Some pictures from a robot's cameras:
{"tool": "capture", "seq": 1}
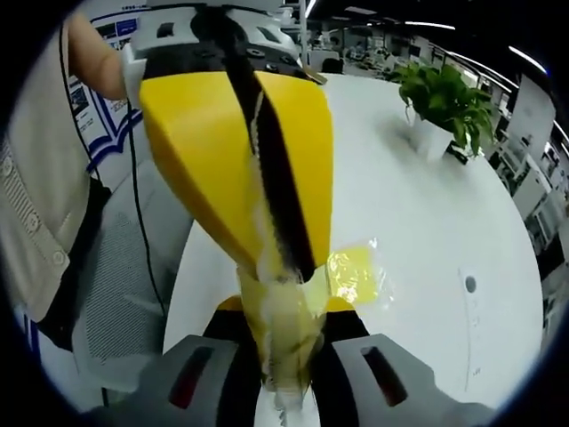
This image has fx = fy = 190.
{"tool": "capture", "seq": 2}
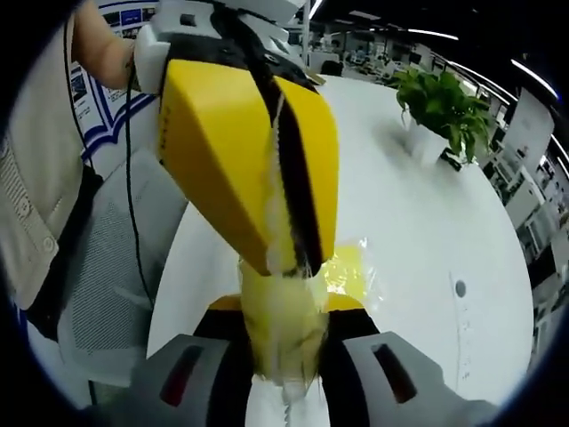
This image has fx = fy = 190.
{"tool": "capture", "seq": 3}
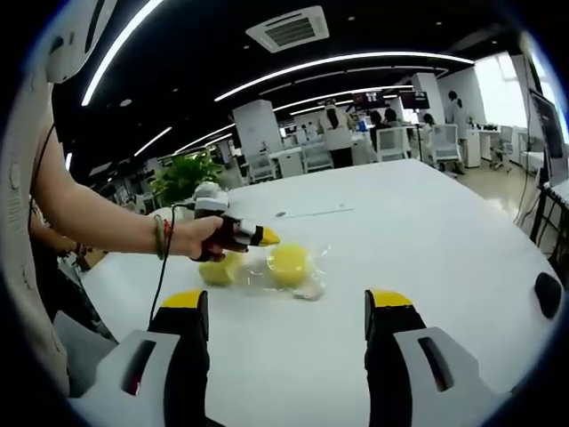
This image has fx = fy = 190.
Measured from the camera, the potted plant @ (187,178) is 755mm away.
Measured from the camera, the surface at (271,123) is 5278mm away.
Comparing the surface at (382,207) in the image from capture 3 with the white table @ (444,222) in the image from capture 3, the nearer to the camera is the white table @ (444,222) in the image from capture 3.
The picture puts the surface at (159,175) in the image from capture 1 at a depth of 320mm.
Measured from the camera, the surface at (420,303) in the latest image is 195mm away.
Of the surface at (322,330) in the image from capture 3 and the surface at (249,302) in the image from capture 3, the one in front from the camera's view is the surface at (322,330) in the image from capture 3.
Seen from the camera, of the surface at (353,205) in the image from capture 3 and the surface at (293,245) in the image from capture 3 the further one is the surface at (353,205) in the image from capture 3.
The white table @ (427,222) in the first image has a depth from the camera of 335mm.
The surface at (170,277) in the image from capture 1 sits 323mm from the camera.
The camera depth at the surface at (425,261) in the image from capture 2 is 294mm.
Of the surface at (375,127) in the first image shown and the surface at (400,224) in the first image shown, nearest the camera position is the surface at (400,224) in the first image shown.
